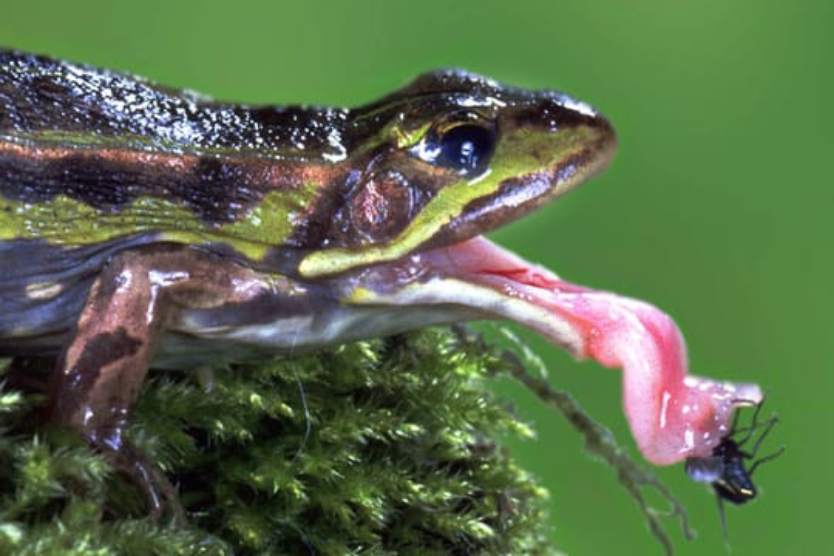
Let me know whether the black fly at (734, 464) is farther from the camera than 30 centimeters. no
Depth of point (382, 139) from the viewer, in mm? ~120 millimeters
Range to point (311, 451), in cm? ~11.9 centimeters
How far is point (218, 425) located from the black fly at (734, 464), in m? ~0.036 meters
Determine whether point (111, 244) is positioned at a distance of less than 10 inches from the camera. yes
